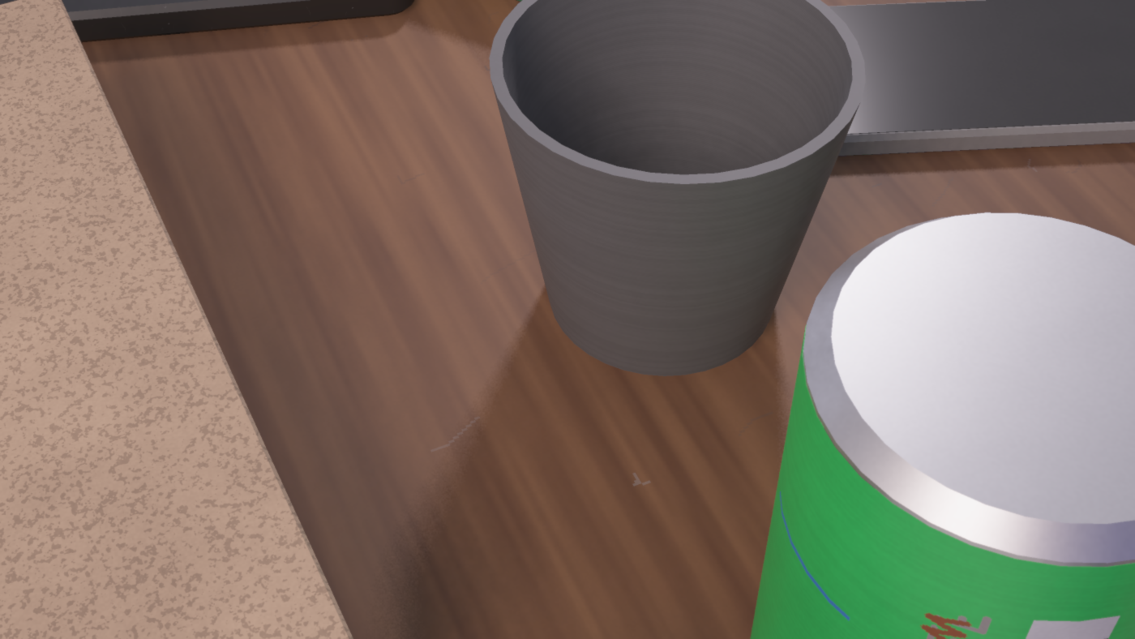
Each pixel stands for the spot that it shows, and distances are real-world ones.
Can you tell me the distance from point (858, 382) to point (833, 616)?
0.05m

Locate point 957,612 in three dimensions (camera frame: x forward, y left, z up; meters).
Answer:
(0.222, -0.060, -0.045)

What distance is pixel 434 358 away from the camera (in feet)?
1.23

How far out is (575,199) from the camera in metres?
0.32

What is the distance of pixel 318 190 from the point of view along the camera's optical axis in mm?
420

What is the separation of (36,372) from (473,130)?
17.4 centimetres

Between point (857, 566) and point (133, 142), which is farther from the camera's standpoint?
point (133, 142)

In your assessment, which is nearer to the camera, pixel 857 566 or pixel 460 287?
pixel 857 566

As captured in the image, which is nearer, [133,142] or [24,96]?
[24,96]

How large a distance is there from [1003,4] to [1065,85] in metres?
0.04

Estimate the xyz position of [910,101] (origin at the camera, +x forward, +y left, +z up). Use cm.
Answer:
(43.5, -10.4, 6.6)

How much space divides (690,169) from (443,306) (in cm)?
7.8

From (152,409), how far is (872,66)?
0.26m

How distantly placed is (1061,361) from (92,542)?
0.18 m

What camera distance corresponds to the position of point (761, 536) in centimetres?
33.6

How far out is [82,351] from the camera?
305 millimetres

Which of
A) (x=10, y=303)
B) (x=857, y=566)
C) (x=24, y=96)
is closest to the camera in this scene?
(x=857, y=566)

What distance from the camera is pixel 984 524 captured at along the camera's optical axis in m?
0.21

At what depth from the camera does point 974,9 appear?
46.8cm

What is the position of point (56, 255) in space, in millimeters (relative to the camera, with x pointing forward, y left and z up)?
(325, 116, 15)

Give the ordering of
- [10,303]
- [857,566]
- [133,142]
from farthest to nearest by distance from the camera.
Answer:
1. [133,142]
2. [10,303]
3. [857,566]

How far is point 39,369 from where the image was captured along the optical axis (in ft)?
0.99

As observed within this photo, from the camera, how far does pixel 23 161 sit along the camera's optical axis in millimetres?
347
